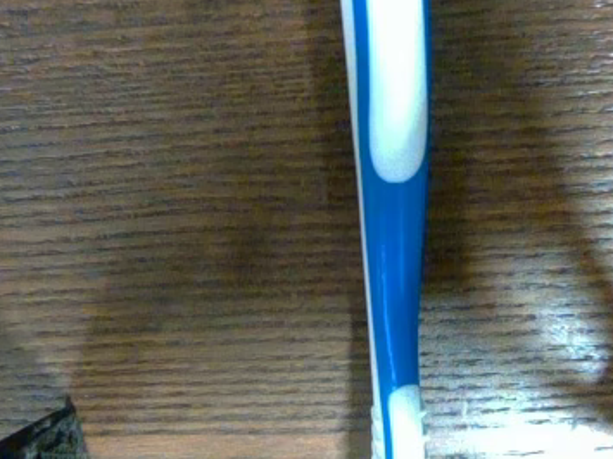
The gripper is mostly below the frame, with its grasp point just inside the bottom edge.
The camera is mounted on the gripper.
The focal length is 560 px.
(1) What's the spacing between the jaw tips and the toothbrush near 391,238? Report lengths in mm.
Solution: 40 mm
